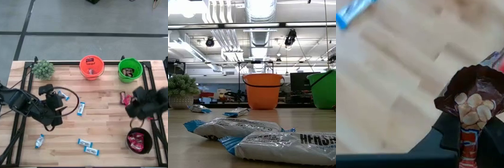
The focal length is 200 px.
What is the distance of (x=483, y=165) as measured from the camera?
0.256 feet

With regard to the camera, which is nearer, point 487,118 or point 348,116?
point 487,118

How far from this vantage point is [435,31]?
0.366 meters

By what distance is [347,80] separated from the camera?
15.69 inches

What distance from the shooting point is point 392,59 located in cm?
38.1

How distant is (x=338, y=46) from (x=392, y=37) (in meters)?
0.110

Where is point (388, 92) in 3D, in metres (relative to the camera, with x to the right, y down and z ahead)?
(-0.056, 0.016, 0.377)

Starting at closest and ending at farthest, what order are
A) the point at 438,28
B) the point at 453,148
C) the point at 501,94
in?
the point at 453,148, the point at 501,94, the point at 438,28

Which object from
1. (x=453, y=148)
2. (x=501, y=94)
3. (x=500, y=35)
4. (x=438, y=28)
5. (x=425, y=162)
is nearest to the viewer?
(x=425, y=162)

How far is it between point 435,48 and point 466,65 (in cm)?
6.7

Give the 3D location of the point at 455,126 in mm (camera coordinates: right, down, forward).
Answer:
(14, 17, 76)

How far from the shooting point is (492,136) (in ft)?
0.221

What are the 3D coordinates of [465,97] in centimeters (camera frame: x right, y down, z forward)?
(2.1, 0.6, 8.7)

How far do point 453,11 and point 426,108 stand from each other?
18.7 cm

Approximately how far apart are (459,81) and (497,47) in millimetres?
281

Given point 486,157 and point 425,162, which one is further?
point 486,157

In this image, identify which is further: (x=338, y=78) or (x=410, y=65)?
(x=338, y=78)

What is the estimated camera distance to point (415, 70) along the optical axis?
0.368 meters

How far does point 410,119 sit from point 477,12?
0.763 feet

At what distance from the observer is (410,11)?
1.254 feet

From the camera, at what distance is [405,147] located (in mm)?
359

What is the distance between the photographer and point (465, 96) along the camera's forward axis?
87 mm

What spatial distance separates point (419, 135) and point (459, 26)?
8.42 inches
